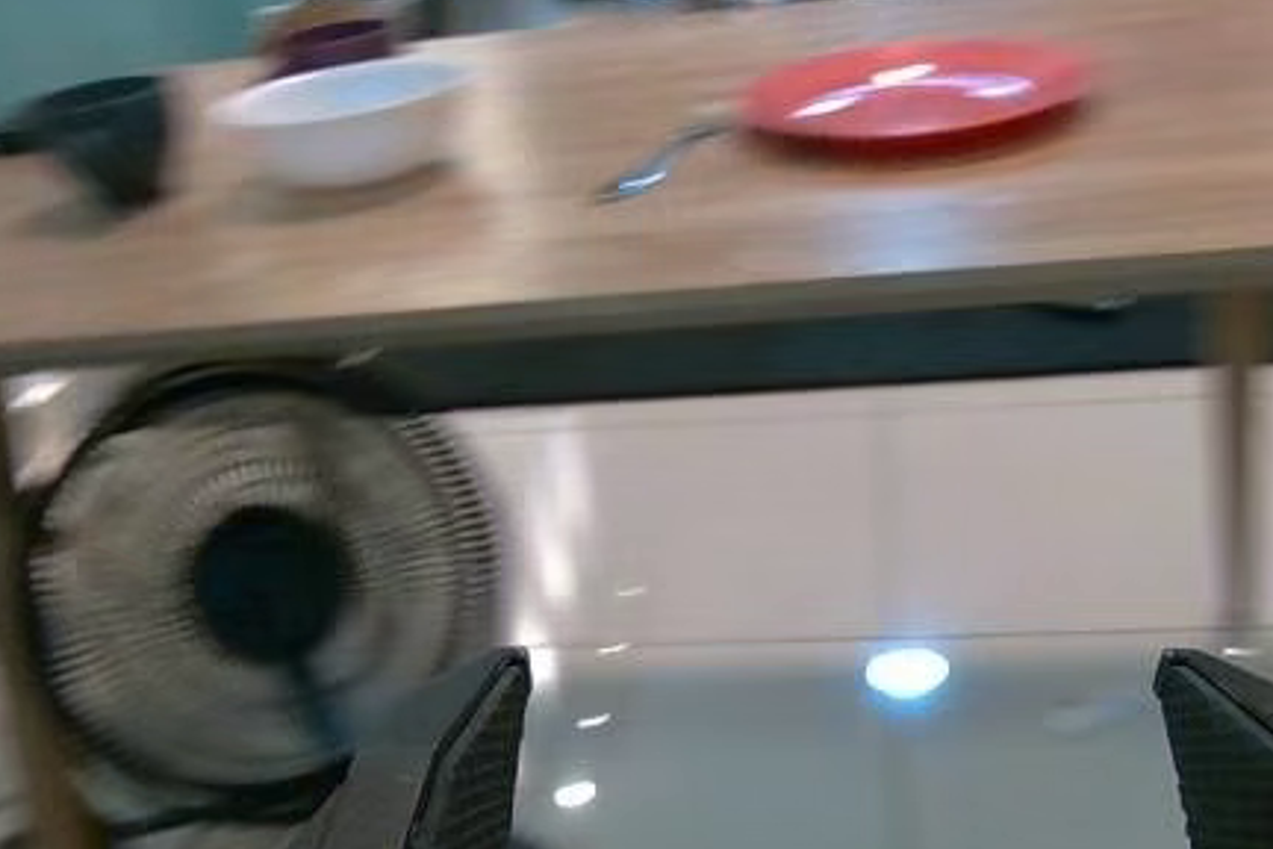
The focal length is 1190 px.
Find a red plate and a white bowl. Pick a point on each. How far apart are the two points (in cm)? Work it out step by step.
Red plate: at (914, 95), depth: about 68.9 cm
White bowl: at (343, 119), depth: about 66.5 cm
Offset across the image: about 32.5 cm
Depth offset = 68.9 - 66.5 = 2.4 cm
Straight-line distance = sqrt(offset across the image^2 + depth offset^2) = sqrt(32.5^2 + 2.4^2) = 32.6 cm
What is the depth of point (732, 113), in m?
0.73
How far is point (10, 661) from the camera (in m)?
0.75
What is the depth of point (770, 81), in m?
0.70
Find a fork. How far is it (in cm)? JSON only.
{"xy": [664, 154], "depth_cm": 67.5}
